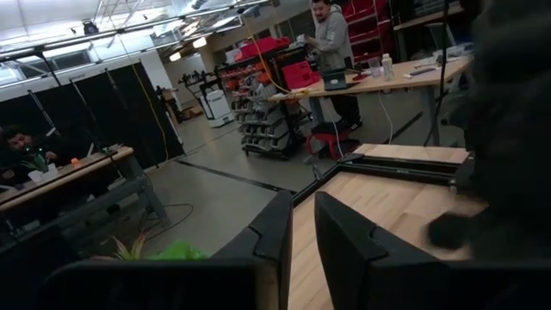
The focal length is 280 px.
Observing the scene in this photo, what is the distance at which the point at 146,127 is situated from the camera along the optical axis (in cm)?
417.3

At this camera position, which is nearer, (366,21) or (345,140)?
(345,140)

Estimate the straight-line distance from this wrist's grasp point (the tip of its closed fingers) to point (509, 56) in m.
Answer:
0.23

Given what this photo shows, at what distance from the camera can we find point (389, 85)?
1935 millimetres

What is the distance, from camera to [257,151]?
12.410 ft

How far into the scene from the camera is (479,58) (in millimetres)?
235

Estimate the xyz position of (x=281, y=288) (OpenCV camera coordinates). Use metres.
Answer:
(0.001, 0.032, 0.067)

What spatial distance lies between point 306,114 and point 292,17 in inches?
96.06

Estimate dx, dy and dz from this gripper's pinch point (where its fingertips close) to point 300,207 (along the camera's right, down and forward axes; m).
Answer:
(0.049, 0.109, 0.610)

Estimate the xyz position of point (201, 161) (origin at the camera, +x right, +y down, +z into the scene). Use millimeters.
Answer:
(-1204, 64, 4456)

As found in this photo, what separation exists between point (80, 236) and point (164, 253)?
3.39 metres

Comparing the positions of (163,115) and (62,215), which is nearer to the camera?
(62,215)

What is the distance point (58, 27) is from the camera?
420.3cm

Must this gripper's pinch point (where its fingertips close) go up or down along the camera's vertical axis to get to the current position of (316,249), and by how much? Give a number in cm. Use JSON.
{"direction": "down", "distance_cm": 16.5}

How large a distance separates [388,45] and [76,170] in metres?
4.26

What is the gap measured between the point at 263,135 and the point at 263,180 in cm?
63.9

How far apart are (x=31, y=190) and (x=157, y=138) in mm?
2141

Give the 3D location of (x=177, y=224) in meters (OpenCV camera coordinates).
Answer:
(-0.987, 0.664, 2.758)

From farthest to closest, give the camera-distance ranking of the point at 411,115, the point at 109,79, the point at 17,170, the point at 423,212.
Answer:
the point at 109,79 → the point at 411,115 → the point at 17,170 → the point at 423,212

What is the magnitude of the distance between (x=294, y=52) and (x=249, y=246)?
3.14m

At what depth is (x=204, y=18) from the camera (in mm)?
5227

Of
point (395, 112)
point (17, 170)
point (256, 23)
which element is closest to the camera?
point (17, 170)

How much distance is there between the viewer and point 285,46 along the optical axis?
3.03m

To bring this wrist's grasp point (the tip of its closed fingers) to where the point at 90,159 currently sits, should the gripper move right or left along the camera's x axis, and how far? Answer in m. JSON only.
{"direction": "left", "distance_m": 1.781}

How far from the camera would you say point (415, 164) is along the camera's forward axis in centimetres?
70.2

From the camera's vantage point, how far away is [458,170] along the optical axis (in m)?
0.61

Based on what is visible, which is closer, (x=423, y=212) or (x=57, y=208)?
(x=423, y=212)
